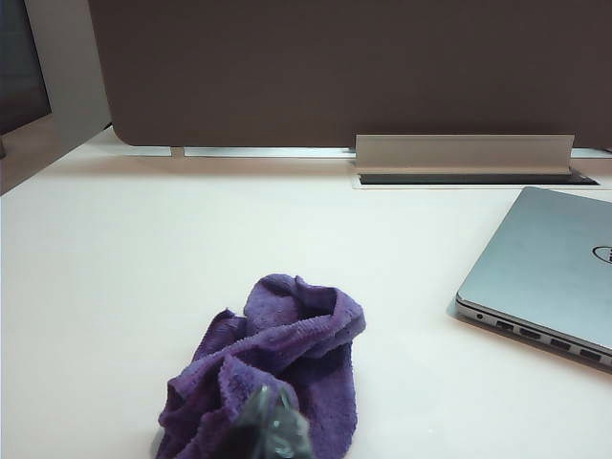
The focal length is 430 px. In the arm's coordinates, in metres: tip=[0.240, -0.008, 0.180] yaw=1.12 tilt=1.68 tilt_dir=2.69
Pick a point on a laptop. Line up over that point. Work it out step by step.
Laptop: at (538, 284)
Where the gripper would land: below the picture
Error right in the picture ≈ 0.211 m
Error up in the picture ≈ 0.280 m
Picture right, in the arm's axes = (cos(yaw), sin(yaw)) = (cos(1.12), sin(1.12)) = (0.436, 0.900)
Picture up, in the arm's axes = (-sin(yaw), cos(yaw)) = (-0.900, 0.436)
Move = error right * picture right + error up * picture up = 0.211 * (0.436, 0.900) + 0.280 * (-0.900, 0.436) = (-0.160, 0.312) m
New position = tip + move = (0.240, -0.008) + (-0.160, 0.312) = (0.080, 0.304) m
Distance to move = sqrt((-0.160)^2 + 0.312^2) = 0.351 m
Lined up to begin with (within 0.02 m)? 0.351 >= 0.02, so no
